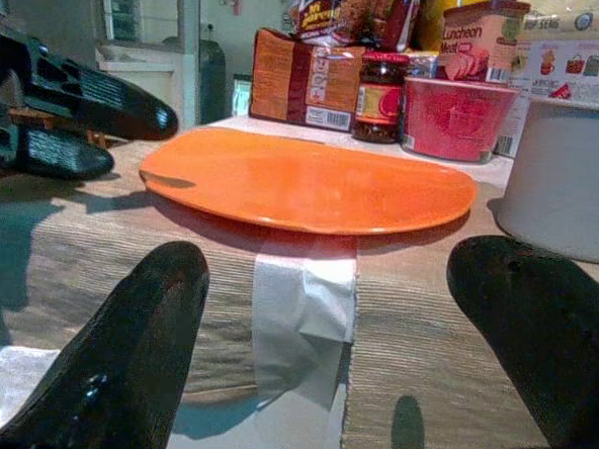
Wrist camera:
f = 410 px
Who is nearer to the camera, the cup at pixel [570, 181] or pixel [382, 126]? cup at pixel [570, 181]
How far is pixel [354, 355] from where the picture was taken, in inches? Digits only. 7.3
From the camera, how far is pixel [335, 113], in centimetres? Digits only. 59.0
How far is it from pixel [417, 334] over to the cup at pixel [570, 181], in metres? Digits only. 0.126
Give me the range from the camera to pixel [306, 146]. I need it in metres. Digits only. 0.384
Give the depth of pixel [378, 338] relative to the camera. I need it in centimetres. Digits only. 18.1
